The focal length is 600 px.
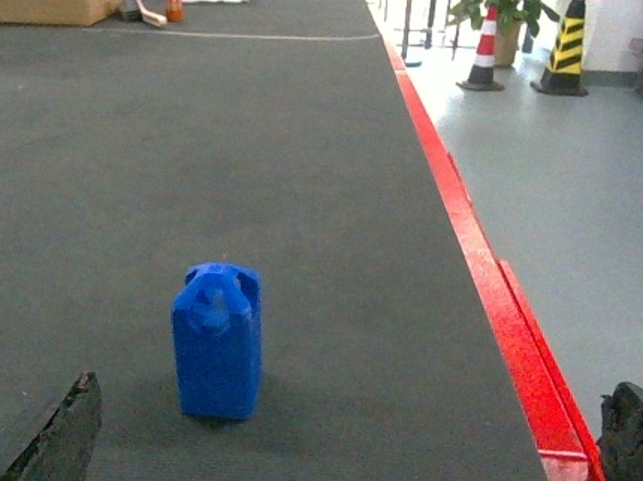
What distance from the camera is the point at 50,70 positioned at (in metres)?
1.070

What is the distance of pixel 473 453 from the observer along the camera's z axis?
0.355 metres

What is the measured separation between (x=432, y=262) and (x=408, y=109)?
1.560 ft

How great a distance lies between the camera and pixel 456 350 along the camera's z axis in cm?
43.5

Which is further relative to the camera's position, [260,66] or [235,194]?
[260,66]

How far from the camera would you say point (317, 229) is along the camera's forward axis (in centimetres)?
59.4

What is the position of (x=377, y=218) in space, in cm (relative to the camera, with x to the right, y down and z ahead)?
(5.7, -2.3, 62.1)

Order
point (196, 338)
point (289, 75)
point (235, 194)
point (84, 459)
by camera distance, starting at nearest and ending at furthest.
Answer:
1. point (84, 459)
2. point (196, 338)
3. point (235, 194)
4. point (289, 75)

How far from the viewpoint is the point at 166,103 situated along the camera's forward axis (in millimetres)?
934

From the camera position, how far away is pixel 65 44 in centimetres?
127.0

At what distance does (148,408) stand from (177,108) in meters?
0.644

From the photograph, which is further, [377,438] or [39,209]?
[39,209]

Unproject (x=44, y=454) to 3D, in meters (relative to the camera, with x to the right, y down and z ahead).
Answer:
(-0.036, 0.028, 0.077)

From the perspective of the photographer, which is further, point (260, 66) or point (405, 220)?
point (260, 66)

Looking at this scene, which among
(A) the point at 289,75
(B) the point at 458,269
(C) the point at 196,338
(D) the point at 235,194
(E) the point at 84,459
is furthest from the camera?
(A) the point at 289,75

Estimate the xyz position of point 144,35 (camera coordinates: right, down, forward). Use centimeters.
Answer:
(-41.9, -48.7, 138.1)

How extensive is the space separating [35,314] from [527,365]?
14.40 inches

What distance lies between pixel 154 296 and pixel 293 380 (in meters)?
0.147

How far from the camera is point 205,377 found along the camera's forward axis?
1.146ft

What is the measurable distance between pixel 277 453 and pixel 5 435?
0.946 ft

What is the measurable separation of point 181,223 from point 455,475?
1.188ft

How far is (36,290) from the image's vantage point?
47.8 cm

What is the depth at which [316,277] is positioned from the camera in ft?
1.686
